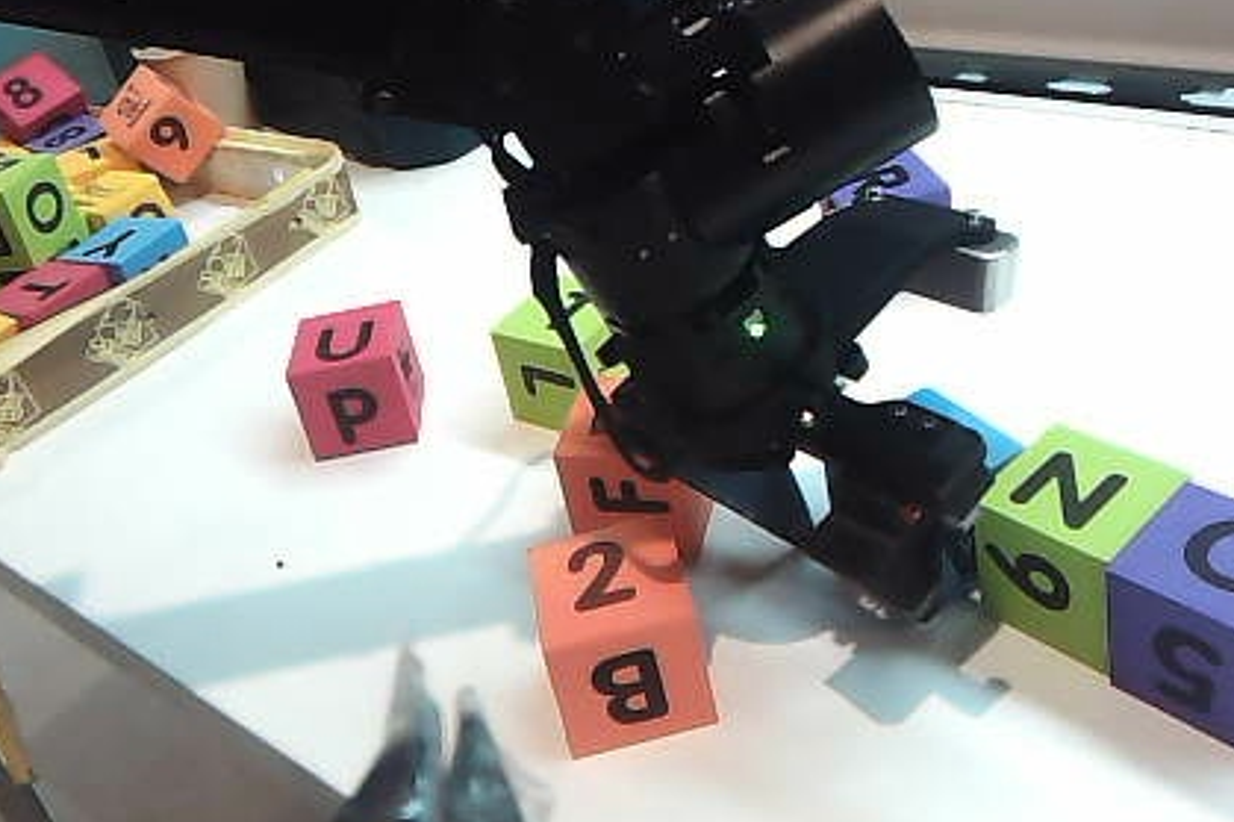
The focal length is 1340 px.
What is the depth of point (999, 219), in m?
0.69
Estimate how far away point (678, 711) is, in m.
0.44
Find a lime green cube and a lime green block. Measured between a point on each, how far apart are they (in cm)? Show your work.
Lime green cube: at (10, 216), depth ≈ 75.6 cm
Lime green block: at (1070, 499), depth ≈ 43.6 cm
Gap across the image ≈ 48.5 cm
Depth gap = 75.6 - 43.6 = 32.0 cm
Total distance = √(gap across the image² + depth gap²) = √(48.5² + 32.0²) = 58.1 cm
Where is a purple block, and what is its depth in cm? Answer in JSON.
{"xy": [1229, 614], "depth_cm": 38.4}
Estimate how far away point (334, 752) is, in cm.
47.3
